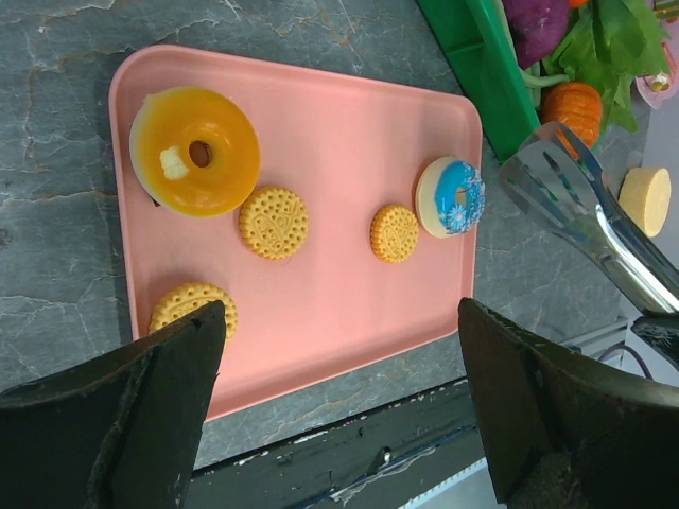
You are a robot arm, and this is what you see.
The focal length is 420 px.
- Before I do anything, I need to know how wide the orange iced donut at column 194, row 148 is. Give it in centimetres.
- It's about 6.5 centimetres across.
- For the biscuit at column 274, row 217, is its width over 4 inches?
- No
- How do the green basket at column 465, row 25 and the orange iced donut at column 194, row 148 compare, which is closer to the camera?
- Pretty sure it's the orange iced donut.
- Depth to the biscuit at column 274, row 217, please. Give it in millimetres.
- Somewhere near 268 millimetres.
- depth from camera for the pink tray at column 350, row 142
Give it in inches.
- The depth is 12.1 inches.
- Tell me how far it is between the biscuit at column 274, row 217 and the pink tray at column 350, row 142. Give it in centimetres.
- 8.7 centimetres or so.
